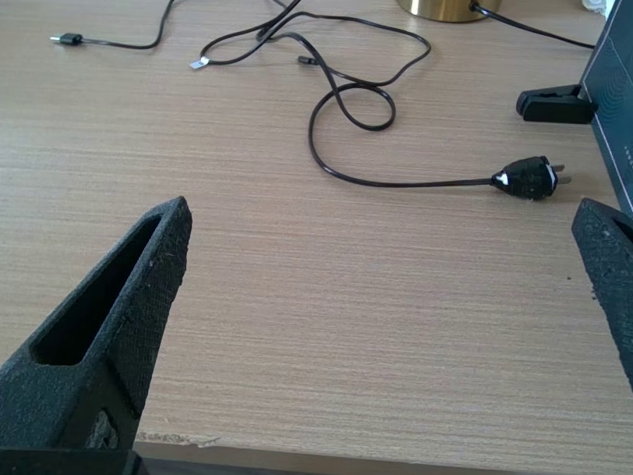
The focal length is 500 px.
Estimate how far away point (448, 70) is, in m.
0.453
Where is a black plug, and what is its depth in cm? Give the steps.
Pixel: (526, 179)
Opposite edges: (522, 159), (538, 199)
Size in pixels = √((538 − 522)² + (199 − 159)²) = 43 px
Physical size ≈ 2.9 cm
Distance = focal length × physical size ÷ size in pixels = 500 × 2.9 ÷ 43 = 33.7 cm
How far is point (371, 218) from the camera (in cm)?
34.2
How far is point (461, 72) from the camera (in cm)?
44.9
